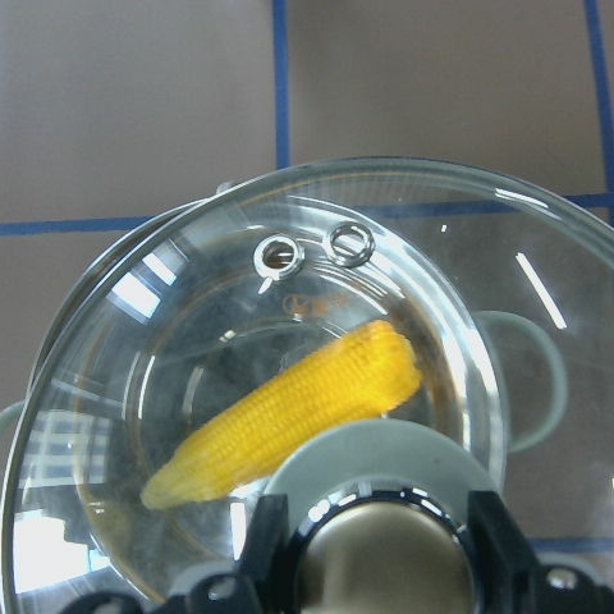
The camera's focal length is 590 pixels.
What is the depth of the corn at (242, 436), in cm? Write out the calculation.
Physical span ≈ 11.9 cm
Opposite edges: (143, 489), (410, 349)
Apparent span = √((410 − 143)² + (489 − 349)²) = 301 px
Distance from the camera = focal length × physical span / apparent span = 590 × 11.9 / 301 = 23.3 cm
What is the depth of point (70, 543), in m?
0.209
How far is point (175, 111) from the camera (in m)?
0.456
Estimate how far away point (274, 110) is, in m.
0.450
